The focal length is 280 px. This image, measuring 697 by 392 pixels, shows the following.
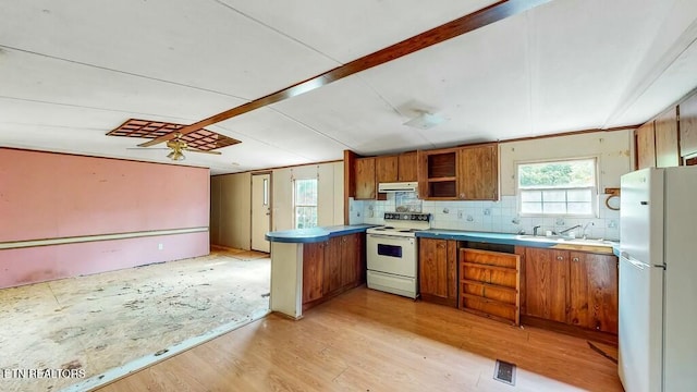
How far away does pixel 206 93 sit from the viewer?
2789 mm

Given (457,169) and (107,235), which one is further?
(107,235)

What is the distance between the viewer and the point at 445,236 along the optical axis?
3.53 meters

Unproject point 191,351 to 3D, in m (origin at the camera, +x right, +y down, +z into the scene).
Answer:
(-1.43, 1.41, 2.51)

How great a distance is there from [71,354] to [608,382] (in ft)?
14.6

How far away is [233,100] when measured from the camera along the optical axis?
9.91ft

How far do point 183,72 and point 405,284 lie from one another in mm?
3498

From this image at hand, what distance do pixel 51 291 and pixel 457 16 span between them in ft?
20.7

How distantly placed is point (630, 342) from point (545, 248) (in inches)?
45.9

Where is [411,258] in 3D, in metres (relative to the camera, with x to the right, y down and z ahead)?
(0.86, 0.86, 3.79)

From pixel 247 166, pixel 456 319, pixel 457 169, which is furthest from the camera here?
pixel 247 166

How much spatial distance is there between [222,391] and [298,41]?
102 inches

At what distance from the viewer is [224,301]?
12.3 feet

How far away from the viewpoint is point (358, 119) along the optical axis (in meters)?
3.40

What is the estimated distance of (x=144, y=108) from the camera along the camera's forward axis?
3092mm

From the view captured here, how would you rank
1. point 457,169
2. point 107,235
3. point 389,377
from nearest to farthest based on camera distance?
point 389,377, point 457,169, point 107,235

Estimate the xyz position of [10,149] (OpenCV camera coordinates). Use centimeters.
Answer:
(-548, -75, 446)

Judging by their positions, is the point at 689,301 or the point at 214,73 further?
the point at 214,73

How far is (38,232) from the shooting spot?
467cm

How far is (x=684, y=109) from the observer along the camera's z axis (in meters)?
2.02

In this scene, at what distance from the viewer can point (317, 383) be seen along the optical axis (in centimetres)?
208

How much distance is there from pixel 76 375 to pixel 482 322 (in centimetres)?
377

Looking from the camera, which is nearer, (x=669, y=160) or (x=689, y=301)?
(x=689, y=301)
